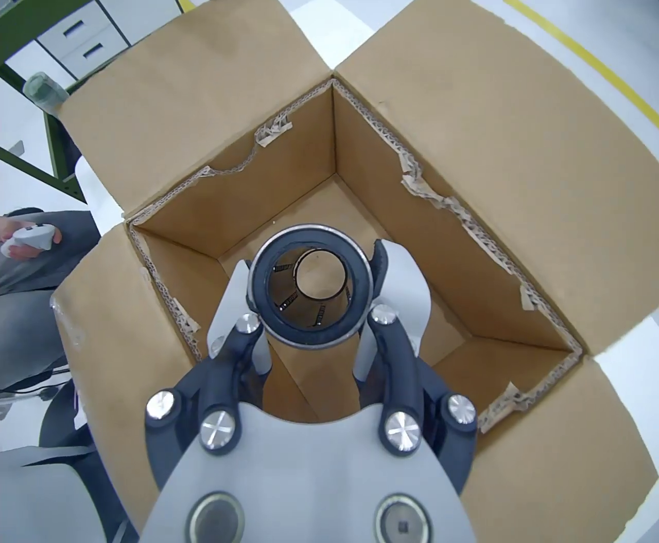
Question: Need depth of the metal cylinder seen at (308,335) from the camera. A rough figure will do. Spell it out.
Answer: ninety-three millimetres

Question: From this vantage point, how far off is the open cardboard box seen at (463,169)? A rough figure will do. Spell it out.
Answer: one hundred seventy-six millimetres

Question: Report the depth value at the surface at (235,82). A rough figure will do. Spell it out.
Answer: two hundred five millimetres

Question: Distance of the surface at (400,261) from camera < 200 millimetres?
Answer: yes

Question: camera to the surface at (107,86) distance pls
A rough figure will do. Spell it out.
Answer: one hundred ninety-five millimetres

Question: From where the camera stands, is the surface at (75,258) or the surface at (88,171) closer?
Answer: the surface at (88,171)

